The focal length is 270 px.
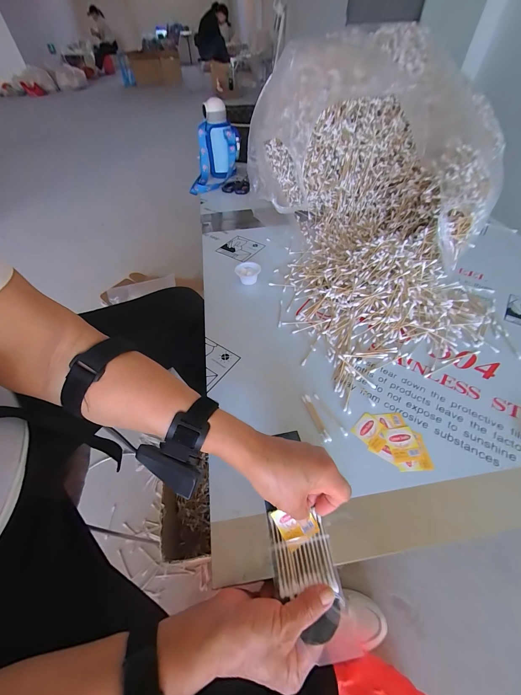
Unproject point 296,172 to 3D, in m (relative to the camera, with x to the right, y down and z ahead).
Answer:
(0.087, -0.424, 0.644)

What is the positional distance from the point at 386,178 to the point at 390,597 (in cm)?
96.7

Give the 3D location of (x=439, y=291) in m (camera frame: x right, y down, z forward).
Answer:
(0.340, -0.106, 0.503)

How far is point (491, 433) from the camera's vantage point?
35.7cm

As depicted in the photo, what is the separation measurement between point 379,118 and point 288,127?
0.219 metres

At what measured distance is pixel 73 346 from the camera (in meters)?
0.238

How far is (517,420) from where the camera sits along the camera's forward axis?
0.367m

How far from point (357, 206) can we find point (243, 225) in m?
0.304

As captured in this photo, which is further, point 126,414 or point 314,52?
point 314,52

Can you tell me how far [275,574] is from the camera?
10.72 inches

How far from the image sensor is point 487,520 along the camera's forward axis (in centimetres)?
29.4

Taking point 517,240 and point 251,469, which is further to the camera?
point 517,240

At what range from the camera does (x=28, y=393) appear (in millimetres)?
245

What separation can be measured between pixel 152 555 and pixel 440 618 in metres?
0.649

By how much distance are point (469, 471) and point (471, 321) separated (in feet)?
0.888

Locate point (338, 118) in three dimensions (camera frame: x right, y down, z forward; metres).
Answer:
(0.185, -0.543, 0.629)

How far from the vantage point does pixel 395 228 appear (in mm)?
621

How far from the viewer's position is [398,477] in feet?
1.077

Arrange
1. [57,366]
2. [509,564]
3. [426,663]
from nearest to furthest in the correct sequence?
[57,366] < [426,663] < [509,564]

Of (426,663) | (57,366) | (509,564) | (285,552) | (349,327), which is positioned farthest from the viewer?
(509,564)

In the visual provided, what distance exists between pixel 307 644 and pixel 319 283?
1.661 ft

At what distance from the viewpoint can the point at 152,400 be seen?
25.2cm

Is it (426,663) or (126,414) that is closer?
(126,414)
